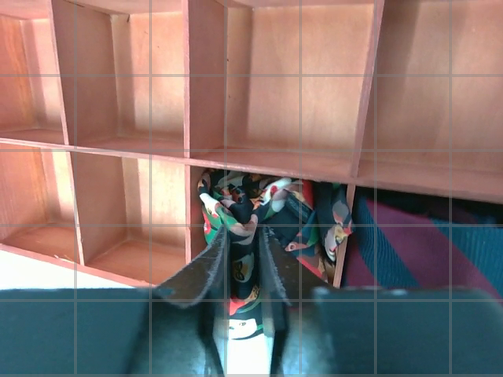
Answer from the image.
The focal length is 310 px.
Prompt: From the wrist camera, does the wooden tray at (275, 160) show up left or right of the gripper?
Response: right

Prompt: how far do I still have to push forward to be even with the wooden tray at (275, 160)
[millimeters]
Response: 37

